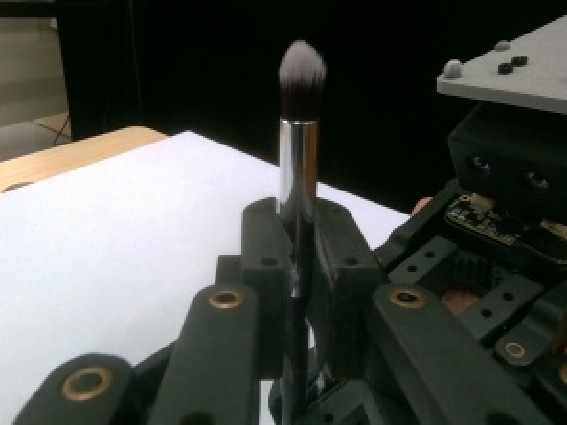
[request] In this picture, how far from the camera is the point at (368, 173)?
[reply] Around 40.4 inches.
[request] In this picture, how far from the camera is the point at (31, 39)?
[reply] Around 57.6 inches.
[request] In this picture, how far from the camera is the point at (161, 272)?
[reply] Around 13.3 inches.
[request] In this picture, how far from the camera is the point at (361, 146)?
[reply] Around 39.8 inches.
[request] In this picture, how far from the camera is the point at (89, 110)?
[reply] Around 52.3 inches.
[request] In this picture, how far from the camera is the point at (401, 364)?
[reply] Around 2.4 inches.
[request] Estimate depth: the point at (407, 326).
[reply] Around 2.6 inches.
